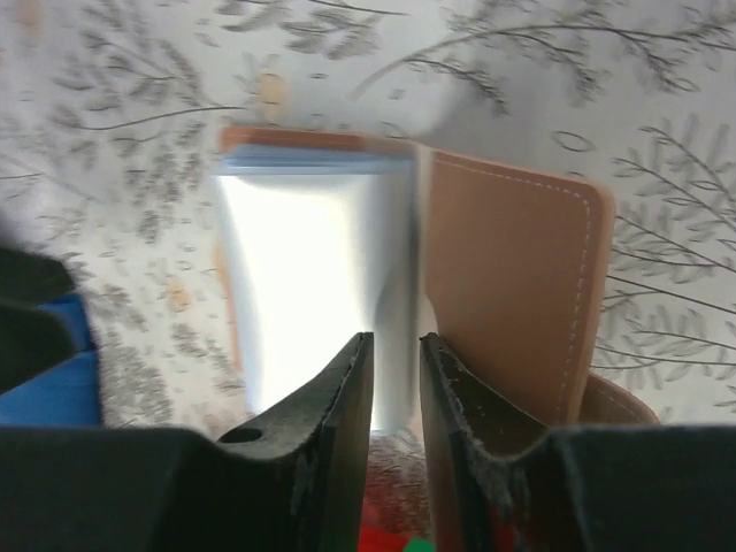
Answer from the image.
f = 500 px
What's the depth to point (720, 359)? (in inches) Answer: 5 in
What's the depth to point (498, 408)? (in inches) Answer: 3 in
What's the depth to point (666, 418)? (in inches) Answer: 6 in
